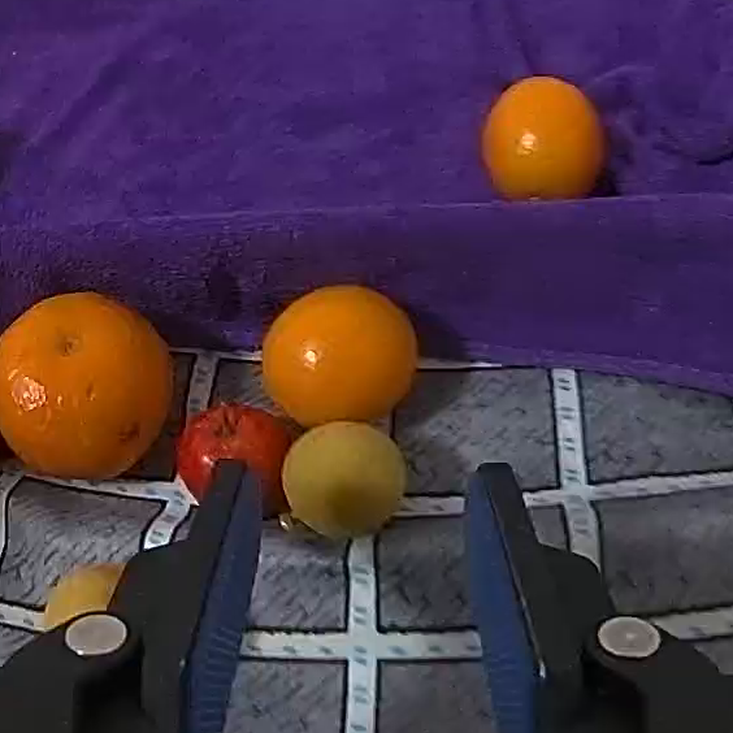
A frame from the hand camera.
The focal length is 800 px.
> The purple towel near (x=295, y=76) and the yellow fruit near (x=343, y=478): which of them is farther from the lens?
the purple towel
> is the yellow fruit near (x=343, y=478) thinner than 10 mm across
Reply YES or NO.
NO
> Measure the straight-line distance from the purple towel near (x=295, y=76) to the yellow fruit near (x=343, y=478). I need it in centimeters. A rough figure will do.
16 cm
